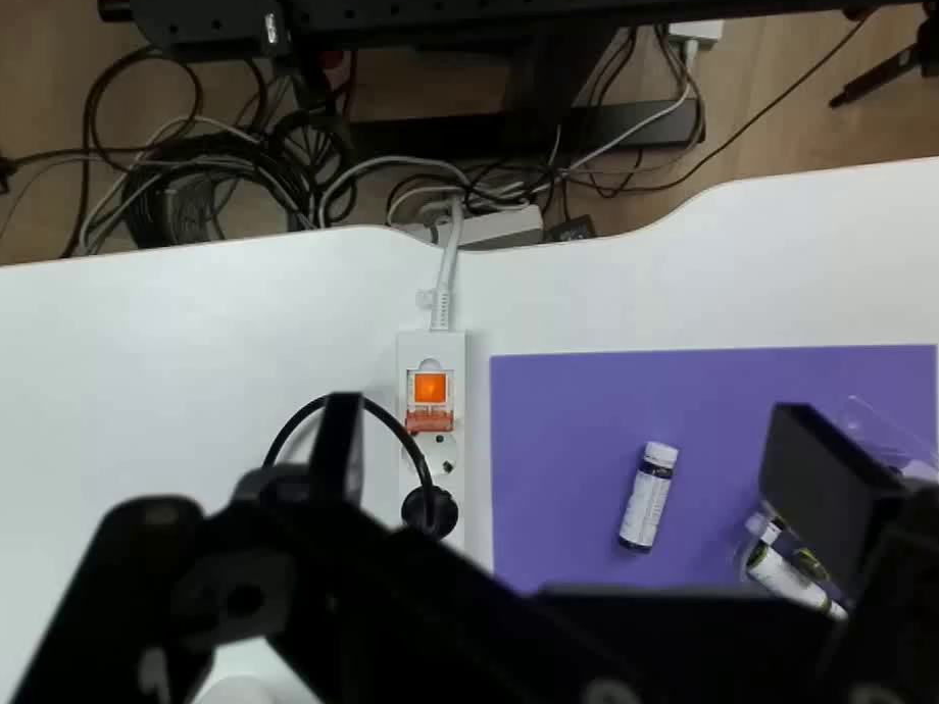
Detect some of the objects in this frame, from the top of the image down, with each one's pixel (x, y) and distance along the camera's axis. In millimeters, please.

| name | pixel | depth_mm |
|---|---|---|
| white power strip | [520, 228] | 1215 |
| white power strip | [431, 364] | 518 |
| purple sheet | [569, 432] | 555 |
| small glass vial | [643, 511] | 531 |

